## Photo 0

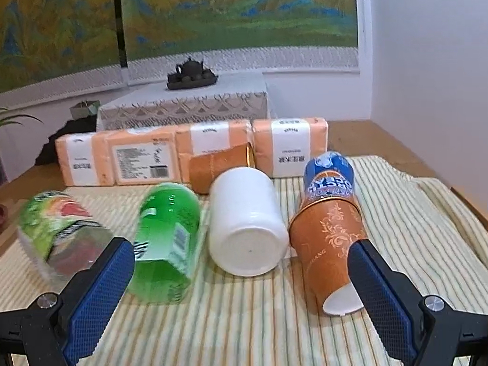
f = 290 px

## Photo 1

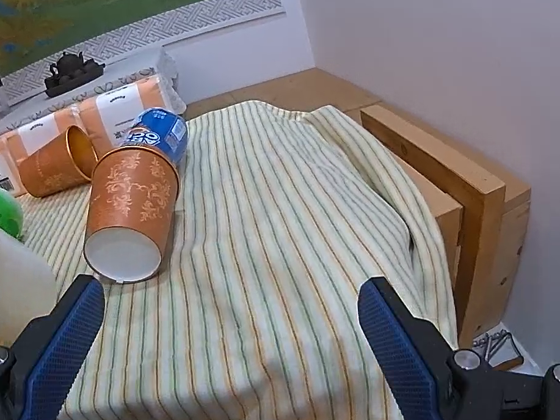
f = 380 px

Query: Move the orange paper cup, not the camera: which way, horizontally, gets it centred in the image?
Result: Right
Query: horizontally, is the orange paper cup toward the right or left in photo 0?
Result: Right
